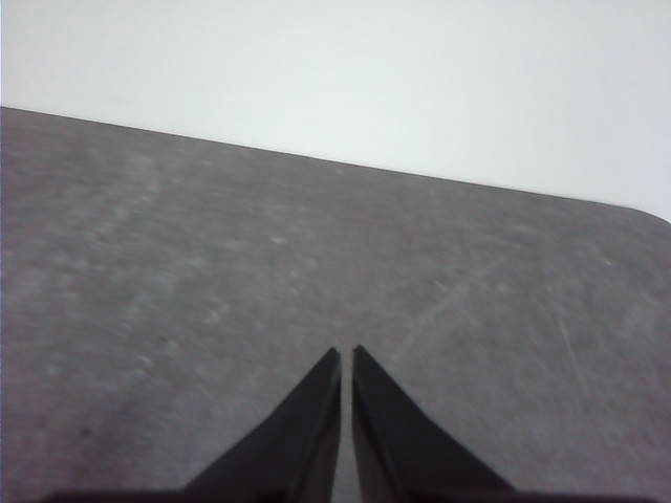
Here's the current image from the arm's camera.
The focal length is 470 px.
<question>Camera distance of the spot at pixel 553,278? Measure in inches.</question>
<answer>20.2 in</answer>
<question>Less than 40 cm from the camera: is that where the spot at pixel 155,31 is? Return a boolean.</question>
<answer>false</answer>
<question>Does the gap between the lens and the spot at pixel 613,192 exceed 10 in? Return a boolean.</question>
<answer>true</answer>
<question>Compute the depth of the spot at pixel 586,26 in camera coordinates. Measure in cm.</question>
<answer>62.7 cm</answer>
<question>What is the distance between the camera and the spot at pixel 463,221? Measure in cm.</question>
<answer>61.0 cm</answer>
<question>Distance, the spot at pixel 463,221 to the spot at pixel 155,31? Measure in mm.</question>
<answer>489 mm</answer>
